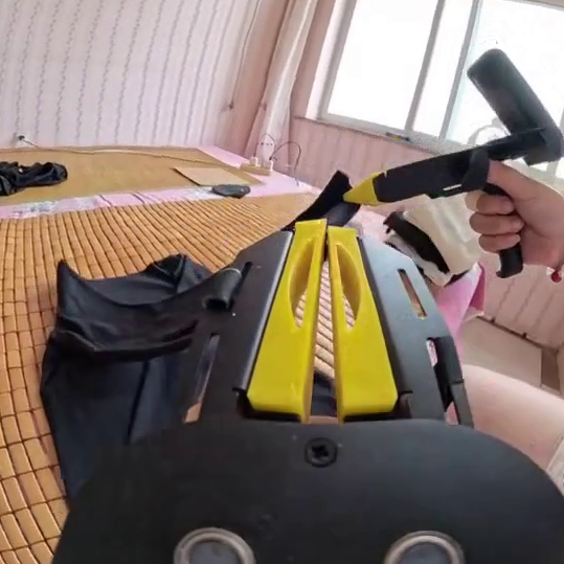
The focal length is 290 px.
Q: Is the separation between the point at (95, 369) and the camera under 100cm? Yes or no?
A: Yes
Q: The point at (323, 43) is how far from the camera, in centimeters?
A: 197.7cm
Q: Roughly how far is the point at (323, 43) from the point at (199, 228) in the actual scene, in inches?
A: 87.2in
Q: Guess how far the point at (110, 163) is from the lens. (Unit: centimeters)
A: 140.9cm
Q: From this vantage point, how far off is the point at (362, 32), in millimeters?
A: 1899mm
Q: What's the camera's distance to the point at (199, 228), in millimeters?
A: 947mm
